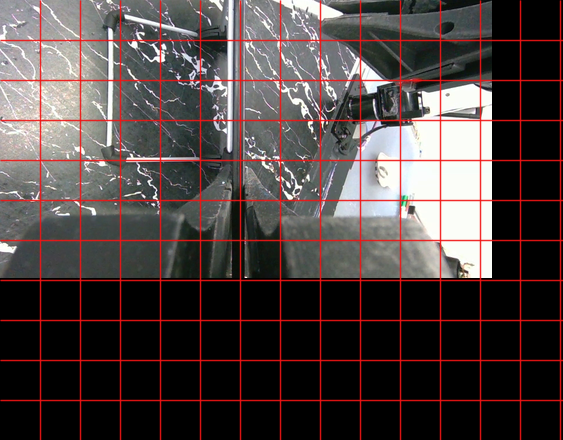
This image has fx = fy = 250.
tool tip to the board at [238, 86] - 54 mm
